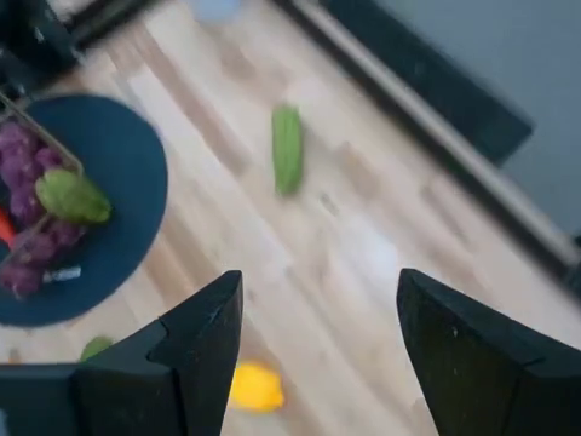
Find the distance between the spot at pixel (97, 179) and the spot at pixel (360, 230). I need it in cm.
Estimated: 40.1 cm.
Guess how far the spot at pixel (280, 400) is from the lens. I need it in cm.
Roughly 43.9 cm.
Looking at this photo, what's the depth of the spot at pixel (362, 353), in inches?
About 18.5 in.
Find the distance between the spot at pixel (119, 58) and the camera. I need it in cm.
The depth is 65.9 cm.
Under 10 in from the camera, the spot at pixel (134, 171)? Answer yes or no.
no
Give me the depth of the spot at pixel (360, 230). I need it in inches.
20.2 in.
